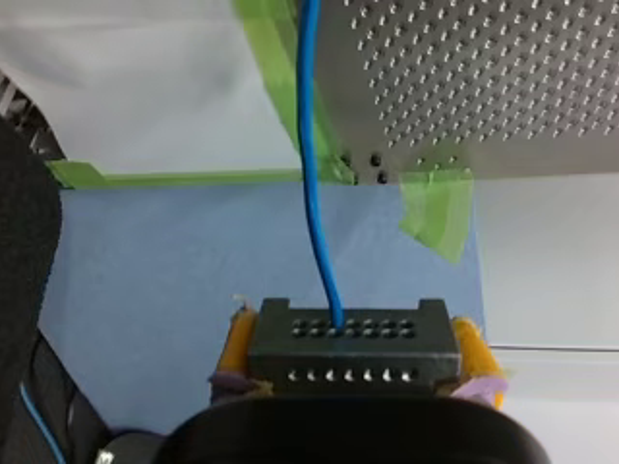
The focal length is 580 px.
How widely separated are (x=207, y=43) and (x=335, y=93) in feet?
0.346

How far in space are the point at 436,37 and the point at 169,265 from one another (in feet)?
1.727

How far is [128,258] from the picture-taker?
2.656 ft

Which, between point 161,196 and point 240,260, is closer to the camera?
point 161,196

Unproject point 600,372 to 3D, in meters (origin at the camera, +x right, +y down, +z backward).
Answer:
(0.480, 0.231, -0.930)

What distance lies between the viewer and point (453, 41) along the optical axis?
0.411m

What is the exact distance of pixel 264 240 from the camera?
2.585 feet

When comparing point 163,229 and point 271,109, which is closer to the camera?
point 271,109

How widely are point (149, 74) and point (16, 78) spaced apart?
0.516 feet

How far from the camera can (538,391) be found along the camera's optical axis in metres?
1.026

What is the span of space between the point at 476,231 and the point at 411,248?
9.9cm

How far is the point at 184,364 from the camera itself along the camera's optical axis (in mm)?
923

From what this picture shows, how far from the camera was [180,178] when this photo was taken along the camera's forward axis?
652 millimetres

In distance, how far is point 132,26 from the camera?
457 mm

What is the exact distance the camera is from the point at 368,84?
46.3cm

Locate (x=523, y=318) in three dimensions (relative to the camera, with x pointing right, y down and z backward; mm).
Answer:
(330, 133, -879)

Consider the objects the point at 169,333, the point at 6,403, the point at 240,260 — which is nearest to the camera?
the point at 6,403

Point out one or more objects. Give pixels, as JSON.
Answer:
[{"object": "black connector", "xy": [353, 374]}]
